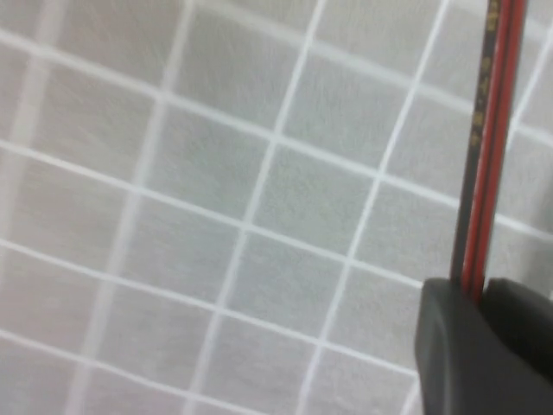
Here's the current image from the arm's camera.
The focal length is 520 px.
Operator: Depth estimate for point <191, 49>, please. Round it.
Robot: 22 centimeters.
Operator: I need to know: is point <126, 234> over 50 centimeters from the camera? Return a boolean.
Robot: False
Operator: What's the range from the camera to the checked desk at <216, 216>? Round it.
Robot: 23 centimeters.
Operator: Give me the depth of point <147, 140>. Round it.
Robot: 22 centimeters.
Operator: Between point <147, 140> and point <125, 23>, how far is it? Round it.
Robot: 5 centimeters.
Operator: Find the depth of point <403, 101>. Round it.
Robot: 22 centimeters.
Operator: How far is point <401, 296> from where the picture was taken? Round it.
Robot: 23 centimeters.
